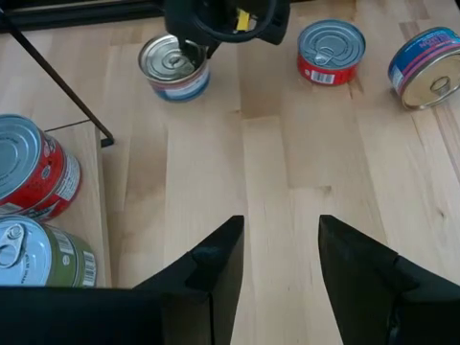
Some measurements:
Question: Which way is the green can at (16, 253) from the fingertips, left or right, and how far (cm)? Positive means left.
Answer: 18.5

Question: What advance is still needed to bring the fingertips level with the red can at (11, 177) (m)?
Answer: 0.141

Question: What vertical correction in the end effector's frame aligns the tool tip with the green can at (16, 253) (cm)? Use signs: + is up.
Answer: -7.6

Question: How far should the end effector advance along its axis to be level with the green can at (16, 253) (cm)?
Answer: 9.6

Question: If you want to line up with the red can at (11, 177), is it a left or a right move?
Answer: left

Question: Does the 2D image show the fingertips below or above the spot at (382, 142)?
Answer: below

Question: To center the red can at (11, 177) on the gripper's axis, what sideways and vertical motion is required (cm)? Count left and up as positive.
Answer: (21.1, -3.4)

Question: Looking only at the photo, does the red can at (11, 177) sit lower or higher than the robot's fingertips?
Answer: higher

